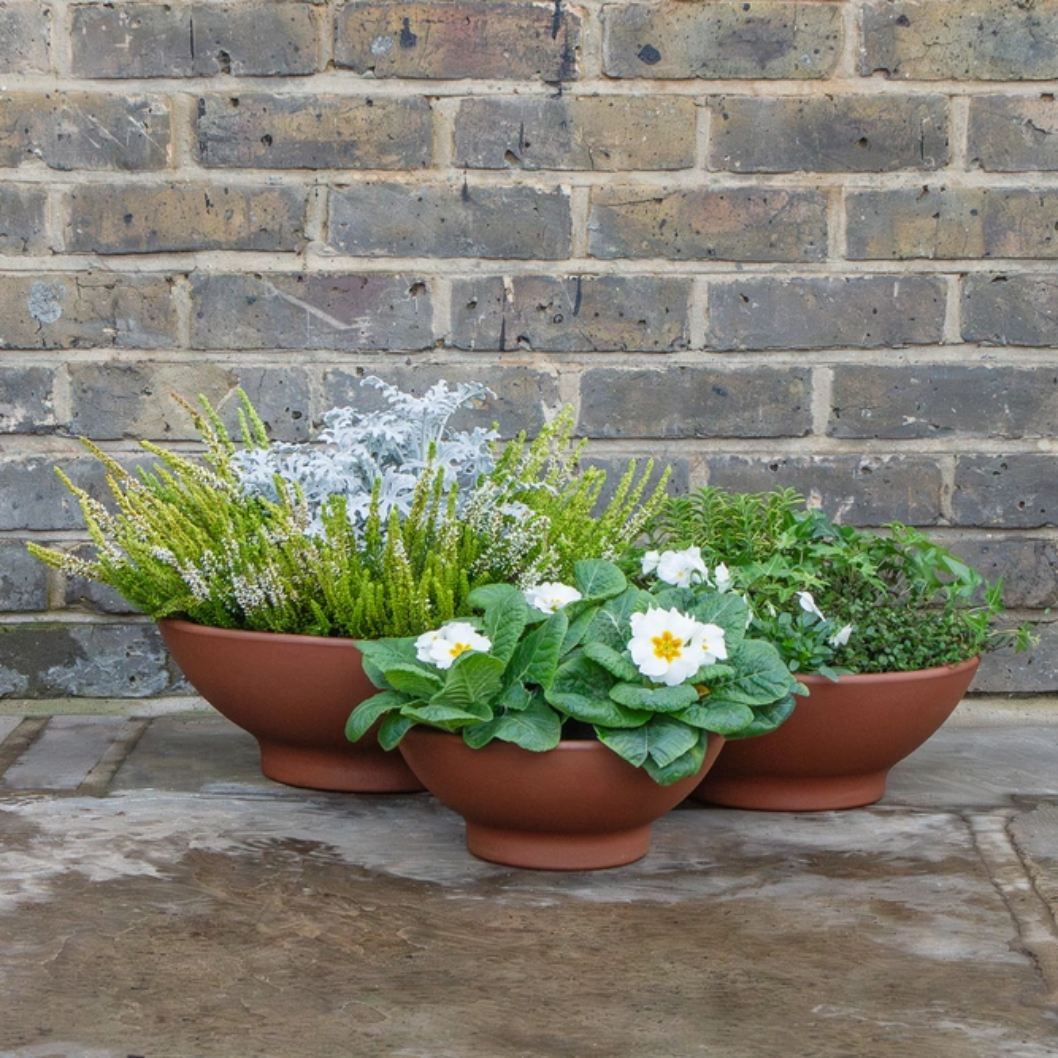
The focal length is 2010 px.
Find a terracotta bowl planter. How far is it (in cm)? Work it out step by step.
Pixel: (546, 800)
Endpoints: (416, 774), (660, 816)
Size in the image = √((660 − 416)² + (816 − 774)²) = 248 px
Real size ≈ 18.4 cm
Depth = focal length × real size ÷ size in the image = 2010 × 18.4 ÷ 248 = 149.1 cm
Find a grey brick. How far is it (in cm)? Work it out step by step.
Pixel: (189, 381)
Endpoints: (75, 400), (306, 397)
Size in the image = √((306 − 75)² + (400 − 397)²) = 231 px
Real size ≈ 22.1 cm
Depth = focal length × real size ÷ size in the image = 2010 × 22.1 ÷ 231 = 192.3 cm
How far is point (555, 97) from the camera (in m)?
1.90
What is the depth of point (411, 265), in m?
1.91
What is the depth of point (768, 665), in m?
1.52
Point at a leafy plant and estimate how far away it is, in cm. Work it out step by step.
Pixel: (582, 674)
Endpoints: (370, 674), (789, 674)
Size in the image = 789 − 370 = 419 px
Real size ≈ 30.9 cm
Depth = focal length × real size ÷ size in the image = 2010 × 30.9 ÷ 419 = 148.2 cm
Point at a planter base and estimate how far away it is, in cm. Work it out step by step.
Pixel: (557, 847)
Endpoints: (467, 846), (649, 849)
Size in the image = √((649 − 467)² + (849 − 846)²) = 182 px
Real size ≈ 13.8 cm
Depth = focal length × real size ÷ size in the image = 2010 × 13.8 ÷ 182 = 152.4 cm
